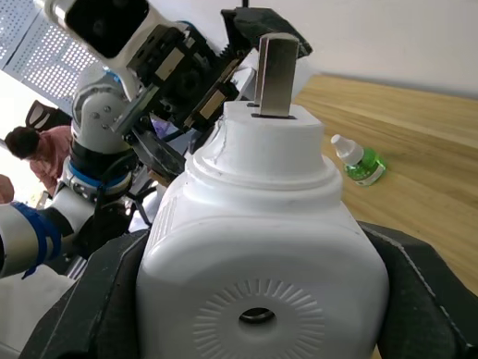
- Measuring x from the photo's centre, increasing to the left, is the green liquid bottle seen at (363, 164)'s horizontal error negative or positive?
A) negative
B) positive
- A
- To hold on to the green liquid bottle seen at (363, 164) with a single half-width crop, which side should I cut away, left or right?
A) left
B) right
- A
